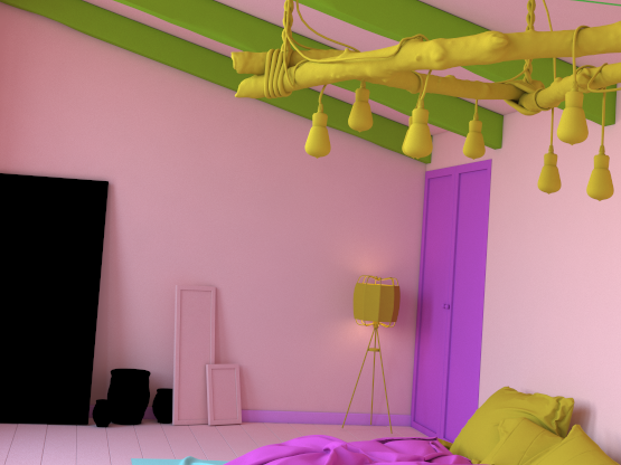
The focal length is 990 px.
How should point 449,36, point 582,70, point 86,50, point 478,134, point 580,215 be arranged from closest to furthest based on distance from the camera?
point 582,70 < point 478,134 < point 449,36 < point 580,215 < point 86,50

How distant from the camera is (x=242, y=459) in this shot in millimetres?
6457

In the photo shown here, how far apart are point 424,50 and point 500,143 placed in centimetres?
504

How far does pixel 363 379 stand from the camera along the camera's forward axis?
9.97 meters

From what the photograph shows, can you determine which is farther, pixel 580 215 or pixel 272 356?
pixel 272 356

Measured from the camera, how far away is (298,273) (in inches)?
387

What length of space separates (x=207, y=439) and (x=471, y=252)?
283 cm

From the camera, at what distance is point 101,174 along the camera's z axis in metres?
9.40

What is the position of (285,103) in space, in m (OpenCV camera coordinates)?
(-0.24, -1.27, 9.67)

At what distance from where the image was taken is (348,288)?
32.6 feet

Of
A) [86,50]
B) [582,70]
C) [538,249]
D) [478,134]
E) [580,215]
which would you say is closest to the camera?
[582,70]

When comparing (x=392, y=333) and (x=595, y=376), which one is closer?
(x=595, y=376)

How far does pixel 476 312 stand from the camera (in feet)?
28.5

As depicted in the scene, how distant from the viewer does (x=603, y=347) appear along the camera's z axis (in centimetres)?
653

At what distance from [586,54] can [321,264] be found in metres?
6.71

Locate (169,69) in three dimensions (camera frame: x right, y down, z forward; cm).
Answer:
(-136, -158, 955)

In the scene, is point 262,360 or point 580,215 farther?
point 262,360

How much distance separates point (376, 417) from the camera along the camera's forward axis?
9983 mm

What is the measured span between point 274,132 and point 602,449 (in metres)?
4.66

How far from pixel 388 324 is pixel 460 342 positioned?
120 cm

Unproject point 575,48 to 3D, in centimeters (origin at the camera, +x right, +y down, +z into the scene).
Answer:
(88, -61, 327)

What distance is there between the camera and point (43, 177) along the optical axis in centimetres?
922

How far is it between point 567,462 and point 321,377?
4.16m
